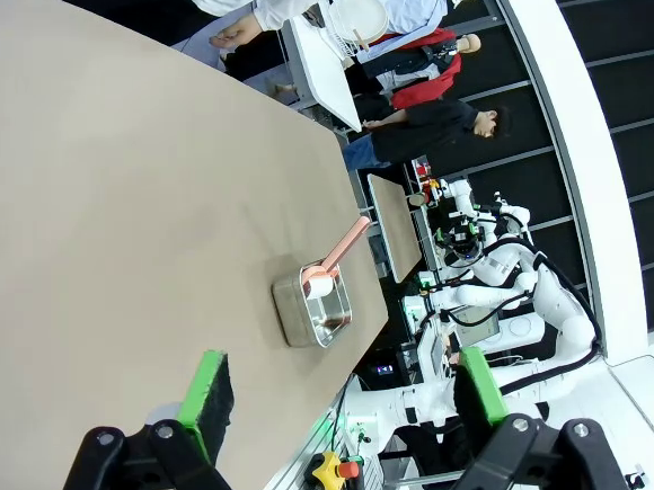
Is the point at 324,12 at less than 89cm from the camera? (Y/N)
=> N
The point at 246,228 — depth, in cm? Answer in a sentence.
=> The camera sees the point at 246,228 at a depth of 58.8cm.
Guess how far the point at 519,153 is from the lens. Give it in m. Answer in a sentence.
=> The z-distance from the camera to the point at 519,153 is 3.907m.
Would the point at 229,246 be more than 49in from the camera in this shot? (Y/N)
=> N
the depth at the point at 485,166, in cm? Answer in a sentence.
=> From the lens, the point at 485,166 is about 404.4cm away.
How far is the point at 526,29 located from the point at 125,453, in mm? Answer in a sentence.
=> Going straight from the point at 526,29 to the point at 125,453 covers 4739mm.
